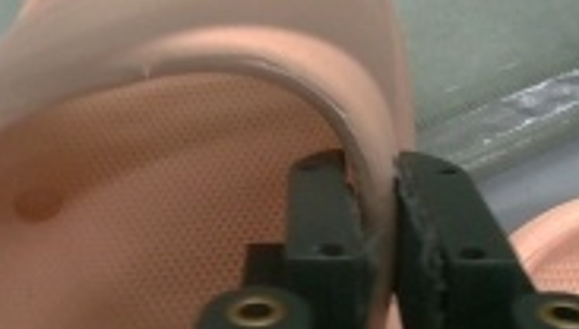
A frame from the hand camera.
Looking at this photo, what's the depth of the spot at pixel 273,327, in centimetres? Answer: Approx. 7.2cm.
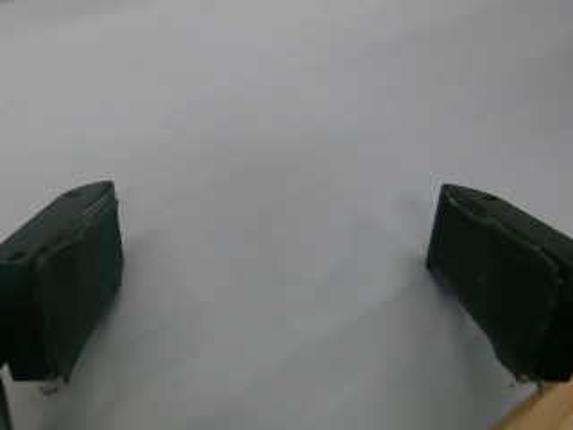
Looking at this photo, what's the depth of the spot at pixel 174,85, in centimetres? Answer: Approx. 14.1cm.
